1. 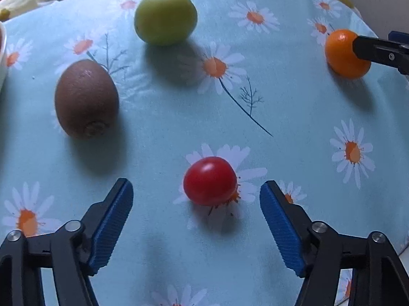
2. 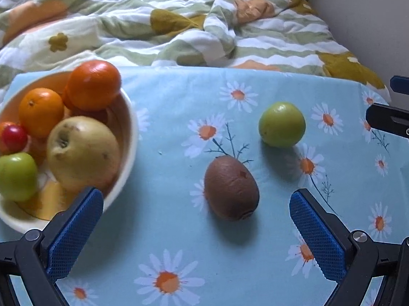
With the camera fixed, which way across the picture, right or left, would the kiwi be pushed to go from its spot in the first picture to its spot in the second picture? right
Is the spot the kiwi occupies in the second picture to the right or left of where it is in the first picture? right
